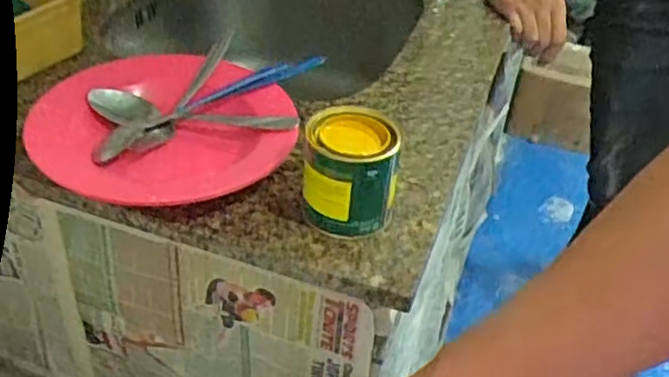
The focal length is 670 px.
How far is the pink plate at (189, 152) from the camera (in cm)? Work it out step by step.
Endpoints: (22, 130), (298, 130)
Physical size ≈ 23.8 cm
Size in the image = 298 - 22 = 276 px
Depth = focal length · physical size / size in the image = 670 · 23.8 / 276 = 57.8 cm
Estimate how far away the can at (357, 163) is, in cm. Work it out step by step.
Endpoints: (351, 105), (351, 237)
Physical size ≈ 10.3 cm
Size in the image = 237 - 105 = 132 px
Depth = focal length · physical size / size in the image = 670 · 10.3 / 132 = 52.3 cm
